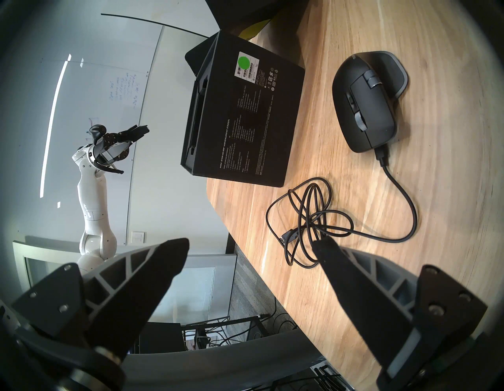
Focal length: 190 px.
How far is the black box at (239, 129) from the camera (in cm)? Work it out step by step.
True span ≈ 20.7 cm
Edges: (230, 180), (256, 45)
Apparent span = √((256 − 230)² + (180 − 45)²) = 137 px
Distance = focal length × true span / apparent span = 190 × 20.7 / 137 = 28.7 cm
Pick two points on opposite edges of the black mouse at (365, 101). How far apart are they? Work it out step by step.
True span ≈ 6.3 cm
Edges: (334, 105), (396, 98)
Apparent span = √((396 − 334)² + (105 − 98)²) = 62 px
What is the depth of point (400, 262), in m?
0.152
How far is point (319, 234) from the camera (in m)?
0.243
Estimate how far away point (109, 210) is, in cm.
176.8
